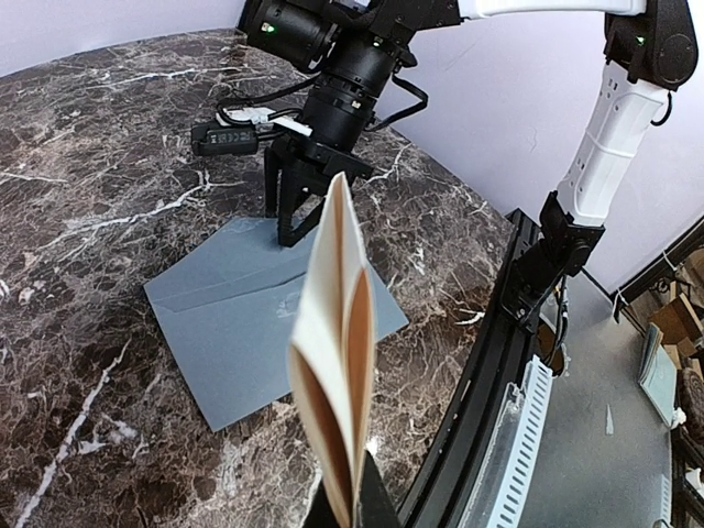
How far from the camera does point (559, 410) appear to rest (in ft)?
1.27

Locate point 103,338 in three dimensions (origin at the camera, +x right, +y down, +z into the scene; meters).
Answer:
(-0.177, 0.054, 0.239)

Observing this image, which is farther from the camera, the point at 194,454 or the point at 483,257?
the point at 483,257

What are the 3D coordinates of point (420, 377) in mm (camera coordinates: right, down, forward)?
(74, 106, 341)

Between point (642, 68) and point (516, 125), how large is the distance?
1.229 feet

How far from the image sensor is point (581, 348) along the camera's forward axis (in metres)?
0.49

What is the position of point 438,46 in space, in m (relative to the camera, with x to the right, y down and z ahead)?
(0.175, -0.401, 0.598)

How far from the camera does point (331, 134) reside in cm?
29.6

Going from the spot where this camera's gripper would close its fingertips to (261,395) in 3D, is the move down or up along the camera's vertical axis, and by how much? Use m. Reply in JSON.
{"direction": "down", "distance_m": 0.043}

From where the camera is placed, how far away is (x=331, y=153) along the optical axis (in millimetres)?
282

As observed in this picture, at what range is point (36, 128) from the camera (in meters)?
0.32

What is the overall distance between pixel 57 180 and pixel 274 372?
0.28 meters

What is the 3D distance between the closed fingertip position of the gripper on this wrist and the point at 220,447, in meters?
0.18

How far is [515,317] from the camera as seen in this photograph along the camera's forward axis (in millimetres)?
448

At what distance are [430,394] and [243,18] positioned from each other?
84.9 cm

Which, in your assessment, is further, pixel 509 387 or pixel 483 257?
pixel 483 257

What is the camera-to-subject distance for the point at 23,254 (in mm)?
239

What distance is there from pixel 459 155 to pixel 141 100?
0.56 m

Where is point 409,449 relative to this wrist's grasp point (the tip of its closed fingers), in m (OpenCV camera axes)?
(0.054, 0.101, 0.197)

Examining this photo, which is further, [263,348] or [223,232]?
[223,232]

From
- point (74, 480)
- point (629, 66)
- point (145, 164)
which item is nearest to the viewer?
point (74, 480)

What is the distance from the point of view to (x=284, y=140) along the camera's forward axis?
1.008 ft

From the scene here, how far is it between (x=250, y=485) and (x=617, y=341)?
2.156 ft

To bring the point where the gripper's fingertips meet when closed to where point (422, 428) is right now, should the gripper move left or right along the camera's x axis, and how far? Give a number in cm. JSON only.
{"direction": "right", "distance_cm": 6.8}

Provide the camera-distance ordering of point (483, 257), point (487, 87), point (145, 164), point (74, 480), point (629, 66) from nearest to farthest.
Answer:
point (74, 480)
point (629, 66)
point (145, 164)
point (483, 257)
point (487, 87)

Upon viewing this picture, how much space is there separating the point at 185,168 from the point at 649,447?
78.0cm

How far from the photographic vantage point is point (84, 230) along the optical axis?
11.04 inches
